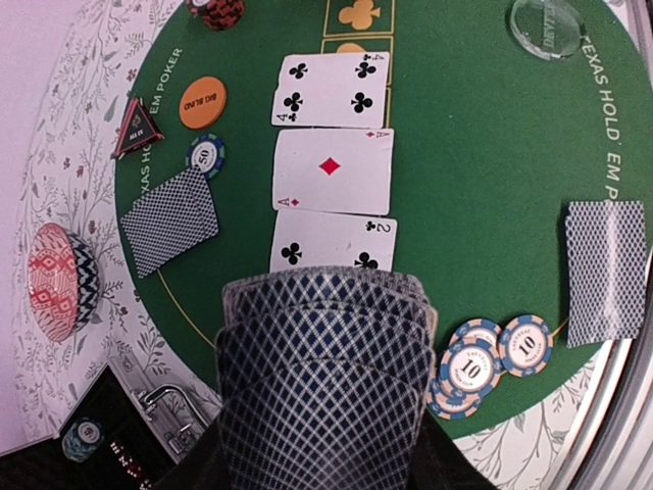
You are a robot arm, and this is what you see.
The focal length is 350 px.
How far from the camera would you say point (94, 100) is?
Point (94, 100) appears at a camera distance of 33.2 centimeters.

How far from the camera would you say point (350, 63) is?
Point (350, 63) appears at a camera distance of 23.2 centimeters.

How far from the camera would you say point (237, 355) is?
Point (237, 355) appears at a camera distance of 6.8 centimeters.

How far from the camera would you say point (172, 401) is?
Point (172, 401) appears at a camera distance of 27.9 centimeters.

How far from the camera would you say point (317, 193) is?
Point (317, 193) appears at a camera distance of 23.7 centimeters.

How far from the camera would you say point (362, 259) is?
Point (362, 259) appears at a camera distance of 22.5 centimeters.

